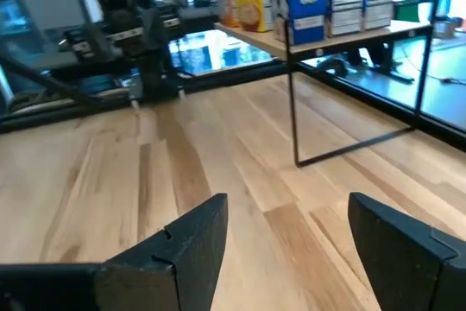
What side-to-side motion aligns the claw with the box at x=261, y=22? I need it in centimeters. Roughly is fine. 2 centimetres to the left, more or less.
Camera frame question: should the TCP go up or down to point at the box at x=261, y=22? Move up in the image.
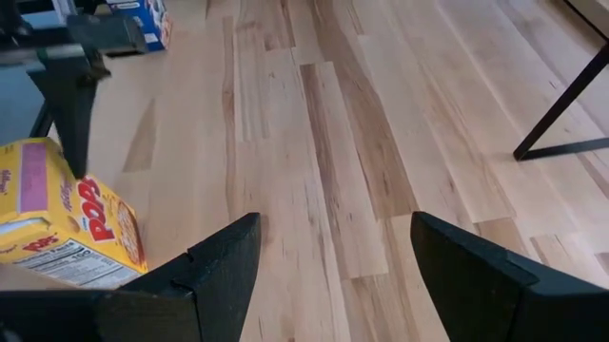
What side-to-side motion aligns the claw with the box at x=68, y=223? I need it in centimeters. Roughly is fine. 17 centimetres to the left, more or less.
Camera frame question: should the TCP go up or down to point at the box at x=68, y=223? Move down in the image.
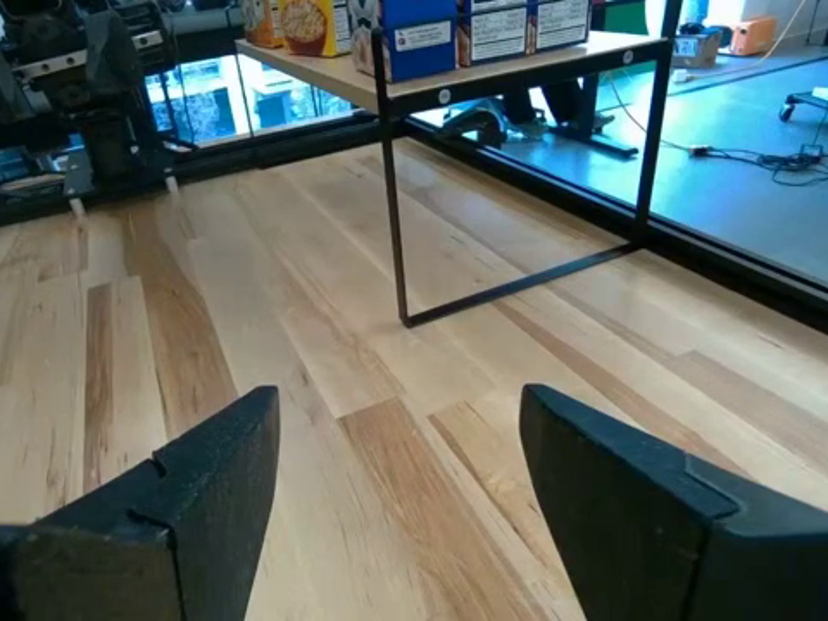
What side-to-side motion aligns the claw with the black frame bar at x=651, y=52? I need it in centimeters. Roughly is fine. 17 centimetres to the right, more or less.
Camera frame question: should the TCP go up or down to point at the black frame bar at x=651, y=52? Move up in the image.
